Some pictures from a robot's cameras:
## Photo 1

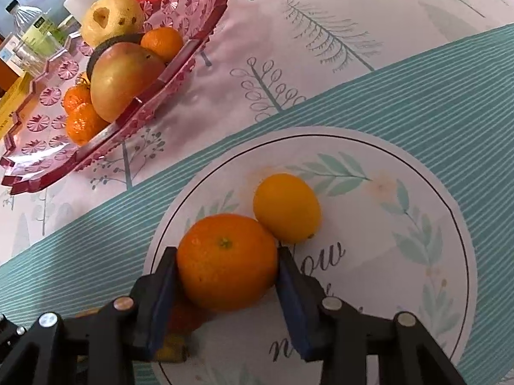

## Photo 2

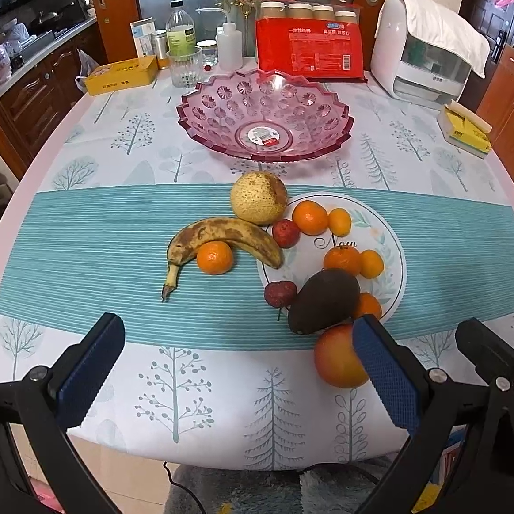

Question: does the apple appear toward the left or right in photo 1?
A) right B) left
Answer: B) left

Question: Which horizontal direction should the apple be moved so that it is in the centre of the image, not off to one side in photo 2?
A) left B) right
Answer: A) left

